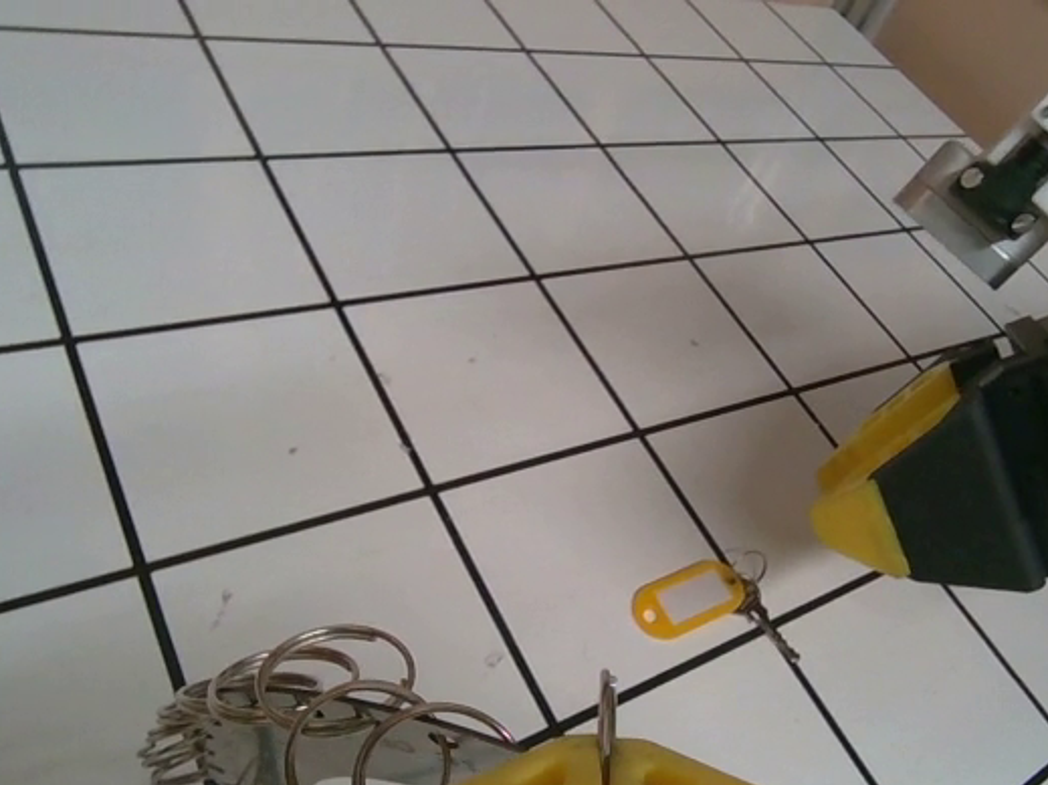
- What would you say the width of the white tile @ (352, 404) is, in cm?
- 9 cm
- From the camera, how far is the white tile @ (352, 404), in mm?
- 312 mm
